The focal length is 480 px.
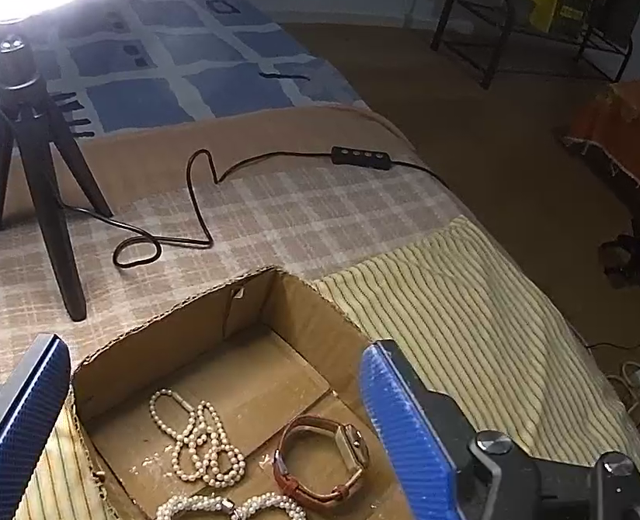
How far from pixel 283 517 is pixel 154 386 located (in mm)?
121

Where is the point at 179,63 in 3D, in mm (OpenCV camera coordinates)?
(-202, -294, 649)

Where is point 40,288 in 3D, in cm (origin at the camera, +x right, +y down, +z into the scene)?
(-21.4, 2.6, 32.6)

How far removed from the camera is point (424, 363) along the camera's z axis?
0.37m

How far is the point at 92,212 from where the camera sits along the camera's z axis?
0.39 meters

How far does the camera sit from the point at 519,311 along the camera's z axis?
1.436 feet

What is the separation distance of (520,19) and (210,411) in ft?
6.80

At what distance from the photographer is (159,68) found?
625 millimetres

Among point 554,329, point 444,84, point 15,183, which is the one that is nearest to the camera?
point 15,183

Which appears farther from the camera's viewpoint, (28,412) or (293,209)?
(293,209)

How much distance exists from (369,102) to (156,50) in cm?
87.2

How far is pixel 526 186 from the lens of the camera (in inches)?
52.13

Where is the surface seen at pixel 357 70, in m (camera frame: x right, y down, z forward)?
(0.150, -0.643, 1.562)

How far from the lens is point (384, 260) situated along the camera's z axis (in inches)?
17.16

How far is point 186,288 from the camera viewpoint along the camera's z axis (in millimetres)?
366

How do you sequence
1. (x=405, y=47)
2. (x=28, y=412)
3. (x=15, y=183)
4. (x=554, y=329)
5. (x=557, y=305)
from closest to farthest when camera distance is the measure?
(x=28, y=412)
(x=15, y=183)
(x=554, y=329)
(x=557, y=305)
(x=405, y=47)

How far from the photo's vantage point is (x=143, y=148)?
0.47 metres

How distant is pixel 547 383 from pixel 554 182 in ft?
3.90

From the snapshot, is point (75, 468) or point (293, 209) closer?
point (75, 468)

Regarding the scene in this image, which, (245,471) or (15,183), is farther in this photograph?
(15,183)

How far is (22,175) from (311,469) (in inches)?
14.71

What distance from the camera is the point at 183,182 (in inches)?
17.56

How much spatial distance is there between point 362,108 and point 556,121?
4.811 ft
